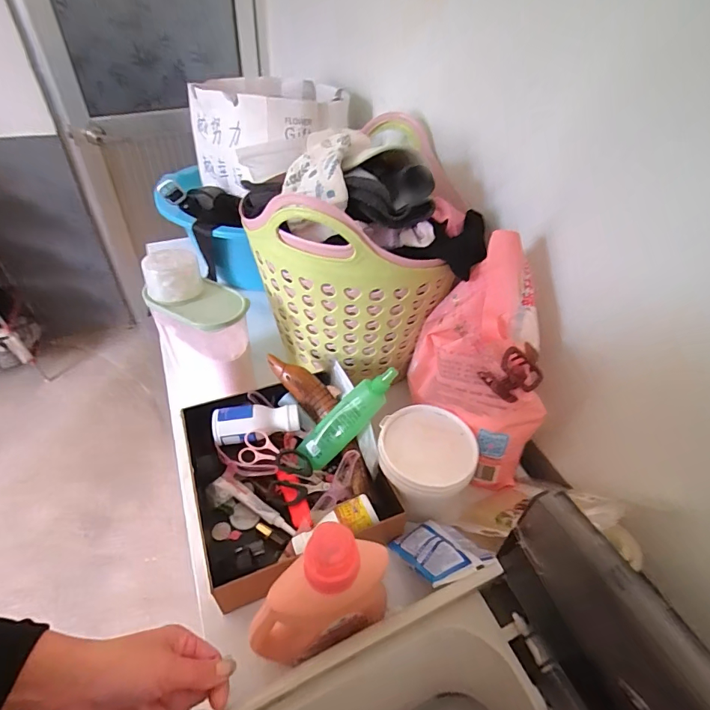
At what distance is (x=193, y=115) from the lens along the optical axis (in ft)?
2.92

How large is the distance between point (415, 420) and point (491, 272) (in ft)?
0.74

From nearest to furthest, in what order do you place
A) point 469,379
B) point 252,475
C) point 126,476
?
point 469,379 → point 252,475 → point 126,476

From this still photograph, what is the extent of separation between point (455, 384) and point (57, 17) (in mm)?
1633

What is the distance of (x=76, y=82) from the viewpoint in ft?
4.36

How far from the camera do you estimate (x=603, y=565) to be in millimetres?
234

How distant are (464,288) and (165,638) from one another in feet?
1.72

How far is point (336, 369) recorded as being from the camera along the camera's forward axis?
26.33 inches

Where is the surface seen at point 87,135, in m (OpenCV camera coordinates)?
(-0.865, -0.710, 1.359)

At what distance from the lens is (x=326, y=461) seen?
2.019 ft

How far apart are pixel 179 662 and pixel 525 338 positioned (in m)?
0.51

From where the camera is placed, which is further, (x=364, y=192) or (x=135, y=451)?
(x=135, y=451)

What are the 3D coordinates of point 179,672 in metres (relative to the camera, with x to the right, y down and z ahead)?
(-0.146, 0.264, 0.349)

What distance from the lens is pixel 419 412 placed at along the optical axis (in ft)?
1.99

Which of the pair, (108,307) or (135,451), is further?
(108,307)

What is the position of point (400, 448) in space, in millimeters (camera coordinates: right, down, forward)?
(61, 126, 568)

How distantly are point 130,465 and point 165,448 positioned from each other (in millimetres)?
123

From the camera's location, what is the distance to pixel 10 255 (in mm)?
1584

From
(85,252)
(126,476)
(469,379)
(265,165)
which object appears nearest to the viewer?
(469,379)

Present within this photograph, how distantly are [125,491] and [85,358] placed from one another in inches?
28.09

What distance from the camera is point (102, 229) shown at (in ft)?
5.35

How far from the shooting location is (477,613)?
40.8 centimetres

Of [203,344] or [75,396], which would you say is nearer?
[203,344]
